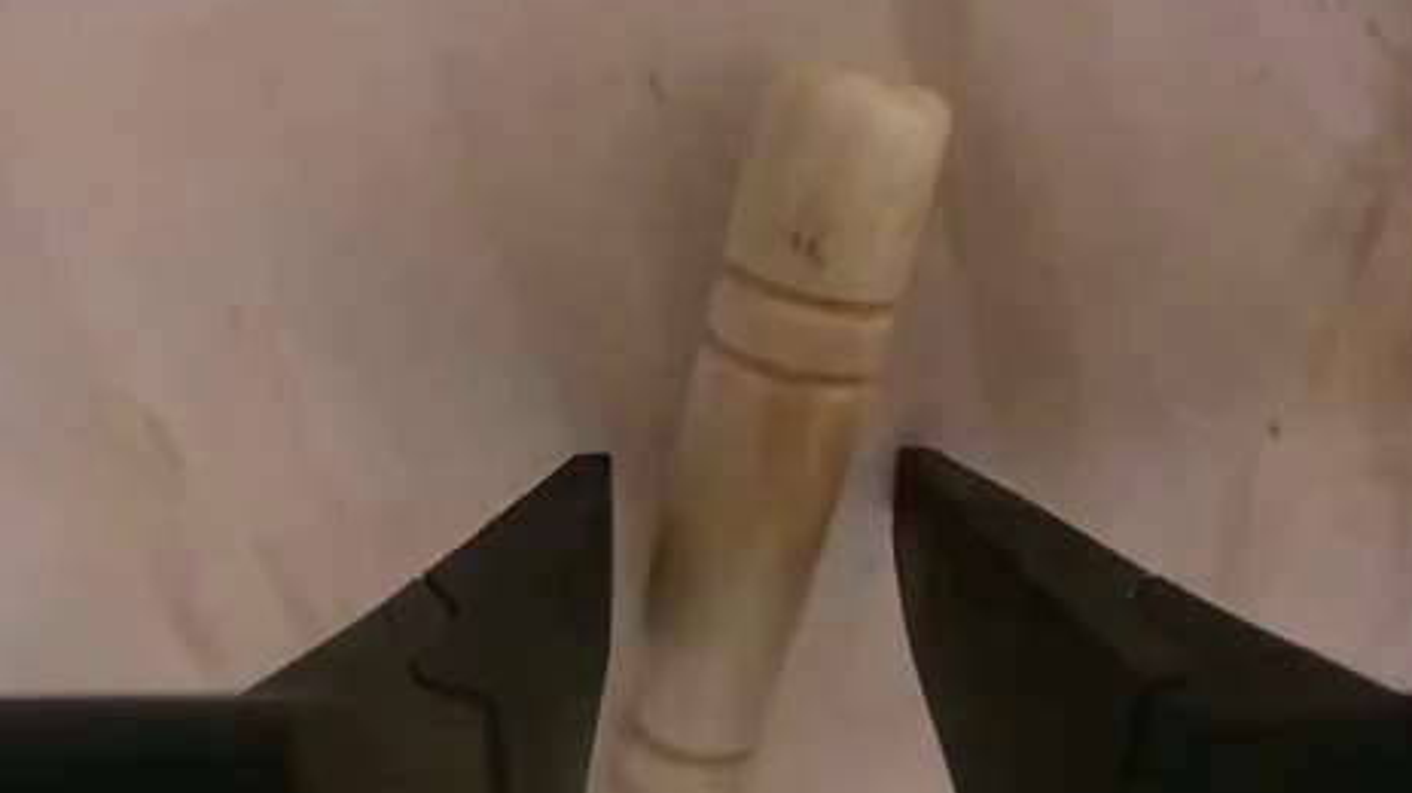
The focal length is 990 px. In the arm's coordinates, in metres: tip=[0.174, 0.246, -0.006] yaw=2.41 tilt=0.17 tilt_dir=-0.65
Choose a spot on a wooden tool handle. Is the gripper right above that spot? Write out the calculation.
Wooden tool handle: at (773, 410)
Where the gripper would land: (760, 492)
Error right in the picture ~ 0.002 m
Error up in the picture ~ 0.018 m
Picture right, in the arm's axes = (cos(yaw), sin(yaw)) = (cos(2.41), sin(2.41)) = (-0.744, 0.668)
Picture up, in the arm's axes = (-sin(yaw), cos(yaw)) = (-0.668, -0.744)
Move = error right * picture right + error up * picture up = 0.002 * (-0.744, 0.668) + 0.018 * (-0.668, -0.744) = (-0.014, -0.012) m
Goal = tip + move = (0.174, 0.246) + (-0.014, -0.012) = (0.160, 0.234) m
Distance to move = sqrt((-0.014)**2 + (-0.012)**2) = 0.018 m
Lined up (within 0.02 m)? 0.018 < 0.02, so yes
